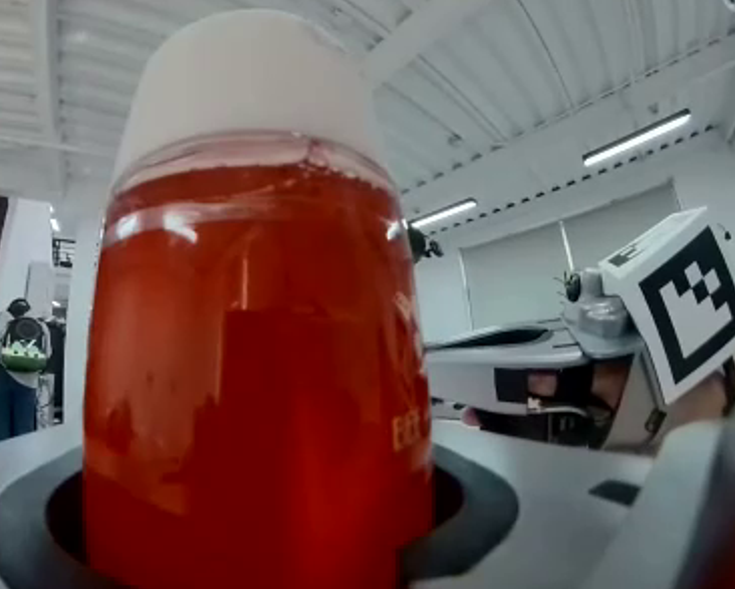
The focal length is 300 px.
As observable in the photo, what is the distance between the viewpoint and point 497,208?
4.894m

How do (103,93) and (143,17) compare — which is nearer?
(143,17)

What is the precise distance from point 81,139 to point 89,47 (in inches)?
43.15

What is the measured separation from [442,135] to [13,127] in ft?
12.902

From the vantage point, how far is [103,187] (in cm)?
232.9

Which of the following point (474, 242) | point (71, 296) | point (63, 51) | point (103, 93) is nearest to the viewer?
point (63, 51)

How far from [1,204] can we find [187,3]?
326.0cm

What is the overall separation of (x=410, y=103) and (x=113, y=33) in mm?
2198

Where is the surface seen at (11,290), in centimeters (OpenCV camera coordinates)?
(-370.3, 7.6, 180.9)

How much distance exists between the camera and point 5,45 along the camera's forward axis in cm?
58.2

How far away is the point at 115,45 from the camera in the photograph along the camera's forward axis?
3.370ft

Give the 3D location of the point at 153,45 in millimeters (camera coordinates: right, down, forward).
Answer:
(-1148, -1508, 1150)

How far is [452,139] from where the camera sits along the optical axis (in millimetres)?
2893

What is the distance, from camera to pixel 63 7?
2.099 ft

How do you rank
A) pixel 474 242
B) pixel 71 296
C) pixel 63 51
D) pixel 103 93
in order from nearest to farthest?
pixel 63 51
pixel 103 93
pixel 71 296
pixel 474 242

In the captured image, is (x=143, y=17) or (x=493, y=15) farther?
(x=493, y=15)

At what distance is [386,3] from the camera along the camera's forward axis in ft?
4.463

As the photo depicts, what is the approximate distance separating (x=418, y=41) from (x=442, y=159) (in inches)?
70.09

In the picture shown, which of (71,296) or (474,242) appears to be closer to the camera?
(71,296)

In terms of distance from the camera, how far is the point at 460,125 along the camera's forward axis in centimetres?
268.0

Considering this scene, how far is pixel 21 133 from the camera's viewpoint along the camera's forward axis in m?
1.235

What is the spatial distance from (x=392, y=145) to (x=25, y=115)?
10.889ft

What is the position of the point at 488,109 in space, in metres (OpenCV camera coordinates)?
(1.149, -1.540, 2.484)
